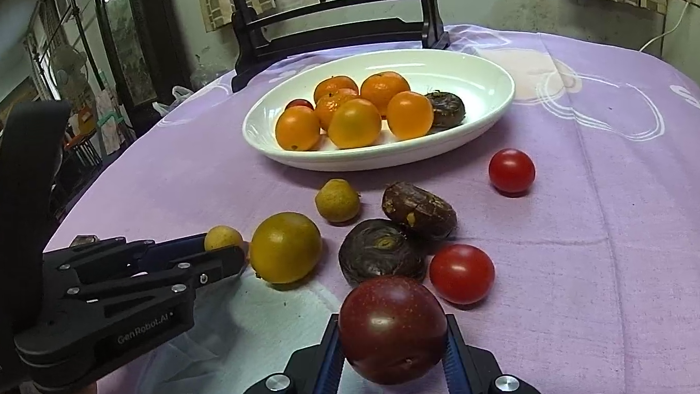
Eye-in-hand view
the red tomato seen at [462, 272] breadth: 3 centimeters.
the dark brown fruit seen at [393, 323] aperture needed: 4 centimeters.
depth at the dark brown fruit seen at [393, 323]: 9 centimeters.
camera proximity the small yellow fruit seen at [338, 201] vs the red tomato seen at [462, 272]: The red tomato.
